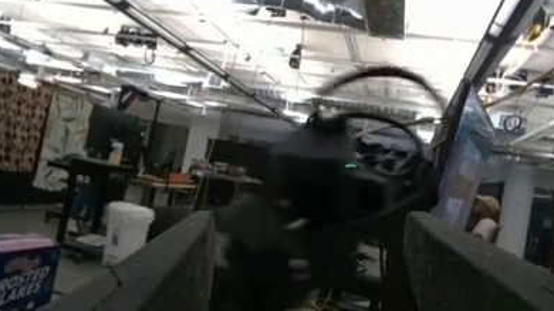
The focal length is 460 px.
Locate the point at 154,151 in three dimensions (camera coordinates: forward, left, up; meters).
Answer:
(5.363, 1.438, 0.051)

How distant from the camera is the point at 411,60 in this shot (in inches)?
192.31

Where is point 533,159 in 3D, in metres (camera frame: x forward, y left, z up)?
(5.144, -2.854, -0.046)

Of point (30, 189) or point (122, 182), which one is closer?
point (122, 182)

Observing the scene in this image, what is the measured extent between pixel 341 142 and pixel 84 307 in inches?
12.30

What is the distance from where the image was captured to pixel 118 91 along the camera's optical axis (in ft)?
18.144

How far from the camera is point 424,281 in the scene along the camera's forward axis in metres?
0.096

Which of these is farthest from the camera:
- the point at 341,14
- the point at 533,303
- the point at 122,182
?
the point at 122,182

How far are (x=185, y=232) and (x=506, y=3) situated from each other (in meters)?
2.935

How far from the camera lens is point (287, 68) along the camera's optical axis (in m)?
5.426

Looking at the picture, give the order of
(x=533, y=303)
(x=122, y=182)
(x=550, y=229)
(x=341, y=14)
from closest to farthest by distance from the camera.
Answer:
(x=533, y=303), (x=341, y=14), (x=122, y=182), (x=550, y=229)

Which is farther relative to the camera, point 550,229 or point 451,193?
point 550,229

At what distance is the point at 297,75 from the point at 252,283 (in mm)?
5213

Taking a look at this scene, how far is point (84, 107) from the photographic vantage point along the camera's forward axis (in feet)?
18.482

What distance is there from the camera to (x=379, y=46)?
4.808m

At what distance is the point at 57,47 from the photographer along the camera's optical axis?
213.55 inches

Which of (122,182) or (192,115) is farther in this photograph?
(192,115)

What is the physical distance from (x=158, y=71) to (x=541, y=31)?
3996 mm

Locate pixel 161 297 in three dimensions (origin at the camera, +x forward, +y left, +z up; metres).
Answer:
(0.070, 0.018, -0.022)

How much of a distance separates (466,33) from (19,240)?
4439 mm

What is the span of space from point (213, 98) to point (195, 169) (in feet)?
2.905

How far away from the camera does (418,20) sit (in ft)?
13.519

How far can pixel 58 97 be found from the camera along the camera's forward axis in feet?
18.592
